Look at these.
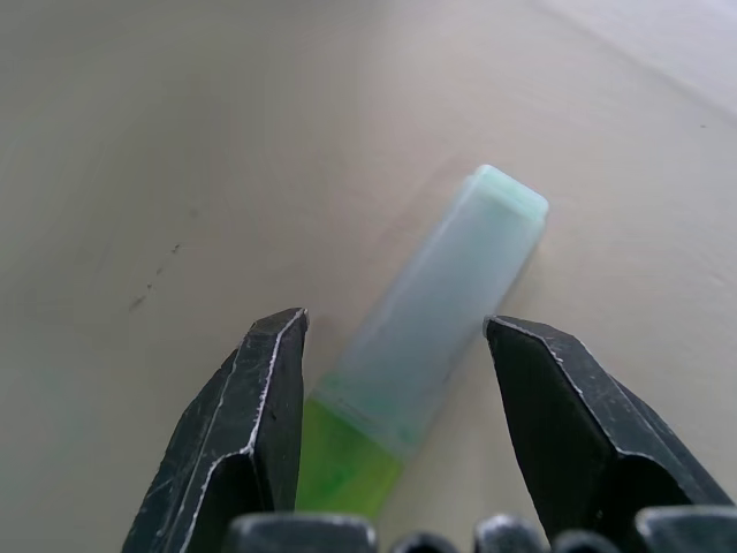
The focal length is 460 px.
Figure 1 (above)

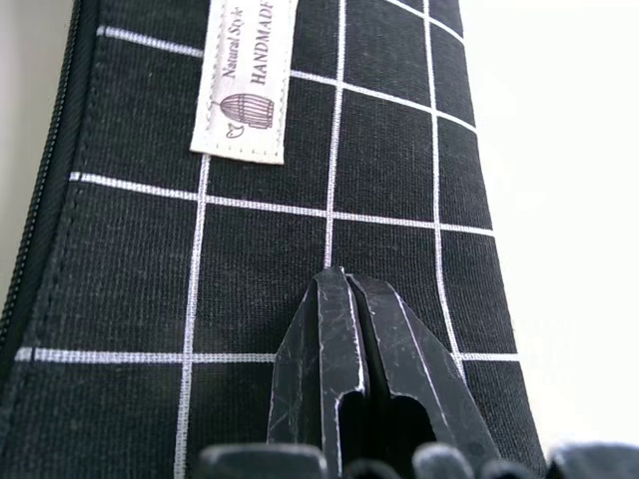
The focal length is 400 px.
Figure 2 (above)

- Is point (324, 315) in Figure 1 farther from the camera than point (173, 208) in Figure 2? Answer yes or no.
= Yes.
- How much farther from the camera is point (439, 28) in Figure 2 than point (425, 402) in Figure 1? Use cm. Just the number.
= 4.8
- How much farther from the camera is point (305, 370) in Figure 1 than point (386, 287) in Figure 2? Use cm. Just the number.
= 2.5
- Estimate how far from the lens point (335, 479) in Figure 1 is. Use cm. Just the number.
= 9.1
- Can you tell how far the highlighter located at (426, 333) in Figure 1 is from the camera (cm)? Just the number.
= 10.3
